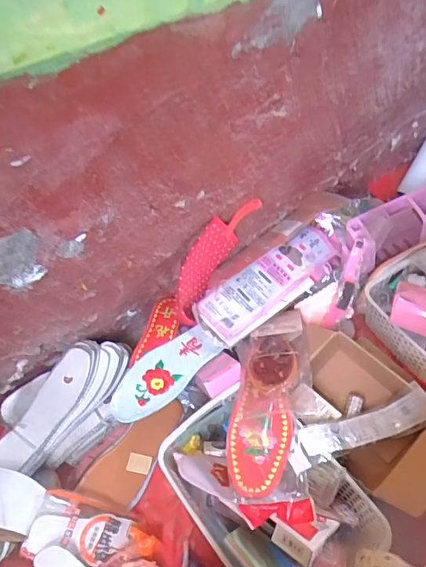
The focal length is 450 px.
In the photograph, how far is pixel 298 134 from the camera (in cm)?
76.6

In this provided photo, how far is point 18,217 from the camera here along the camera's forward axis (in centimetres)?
56.2

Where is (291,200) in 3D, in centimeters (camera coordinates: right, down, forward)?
(15.3, -16.1, 87.4)

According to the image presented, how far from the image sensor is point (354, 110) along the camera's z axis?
0.796 metres

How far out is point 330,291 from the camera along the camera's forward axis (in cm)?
81.4

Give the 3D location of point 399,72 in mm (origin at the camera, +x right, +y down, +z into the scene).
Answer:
(327, -370, 788)

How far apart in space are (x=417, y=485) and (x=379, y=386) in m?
0.195

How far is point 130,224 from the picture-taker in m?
0.684

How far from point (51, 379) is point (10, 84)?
452 millimetres

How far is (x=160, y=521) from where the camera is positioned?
0.667 m

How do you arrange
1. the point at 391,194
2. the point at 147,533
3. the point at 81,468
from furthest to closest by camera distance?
1. the point at 391,194
2. the point at 81,468
3. the point at 147,533

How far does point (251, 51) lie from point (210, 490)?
574mm

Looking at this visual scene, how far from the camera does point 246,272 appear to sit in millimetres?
814

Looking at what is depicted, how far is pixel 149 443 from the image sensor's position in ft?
2.349

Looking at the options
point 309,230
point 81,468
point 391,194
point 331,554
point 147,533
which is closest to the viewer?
point 331,554

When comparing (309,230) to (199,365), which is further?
(309,230)

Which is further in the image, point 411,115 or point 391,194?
point 391,194

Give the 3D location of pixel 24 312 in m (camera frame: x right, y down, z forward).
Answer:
(-0.280, 0.044, 0.682)

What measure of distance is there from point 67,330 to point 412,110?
784 mm

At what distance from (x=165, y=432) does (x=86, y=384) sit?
150mm

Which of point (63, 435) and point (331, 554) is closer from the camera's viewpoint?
point (331, 554)

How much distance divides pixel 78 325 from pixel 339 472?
47.5 cm

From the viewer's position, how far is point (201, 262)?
2.657 ft
